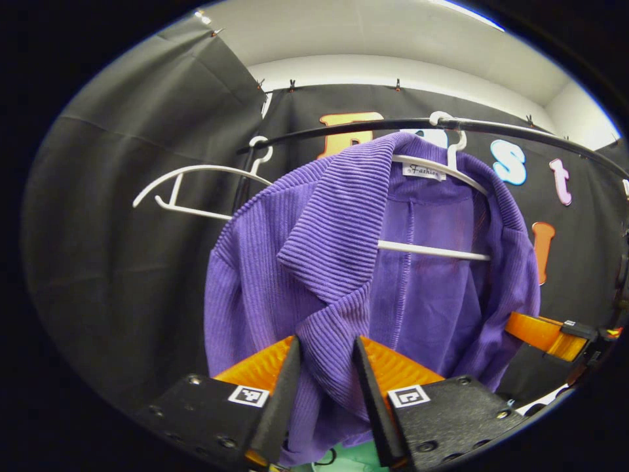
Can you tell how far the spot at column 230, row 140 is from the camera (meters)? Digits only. 0.671
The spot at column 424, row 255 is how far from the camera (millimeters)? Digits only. 185
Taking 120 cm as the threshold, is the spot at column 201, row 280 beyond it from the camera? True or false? false
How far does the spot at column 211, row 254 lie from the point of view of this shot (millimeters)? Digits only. 146
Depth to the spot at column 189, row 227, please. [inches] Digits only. 21.4
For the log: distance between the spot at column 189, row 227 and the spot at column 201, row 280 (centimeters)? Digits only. 19.4
